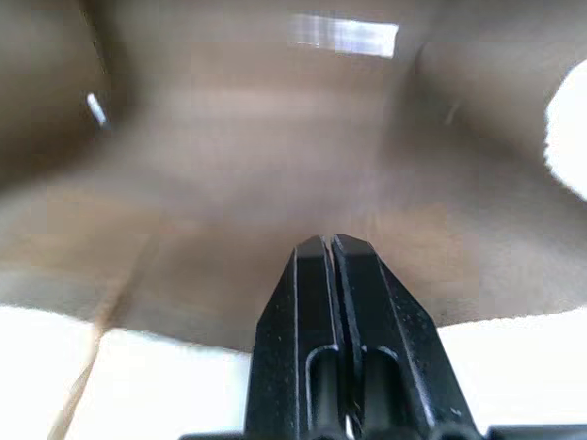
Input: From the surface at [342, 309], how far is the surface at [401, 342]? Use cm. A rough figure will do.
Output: 1
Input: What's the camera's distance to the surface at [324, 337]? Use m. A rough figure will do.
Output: 0.07
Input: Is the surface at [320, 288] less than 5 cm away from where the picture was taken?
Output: no
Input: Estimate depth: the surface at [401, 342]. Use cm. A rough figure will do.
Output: 6
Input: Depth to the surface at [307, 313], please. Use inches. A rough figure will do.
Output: 3
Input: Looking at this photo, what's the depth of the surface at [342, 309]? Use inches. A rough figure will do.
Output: 3
